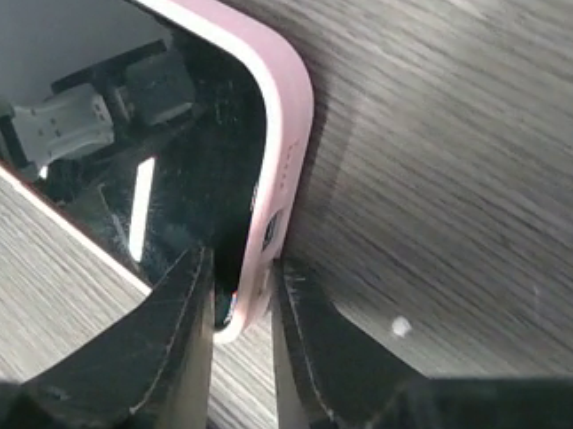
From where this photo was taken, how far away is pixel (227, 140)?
approx. 13.4 cm
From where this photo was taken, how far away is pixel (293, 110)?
approx. 12.4 cm
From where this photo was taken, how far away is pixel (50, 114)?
approx. 17.2 cm
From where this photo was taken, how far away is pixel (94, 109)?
approx. 15.8 cm
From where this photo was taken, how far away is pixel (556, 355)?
approx. 11.8 cm
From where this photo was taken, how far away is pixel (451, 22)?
approx. 10.8 cm
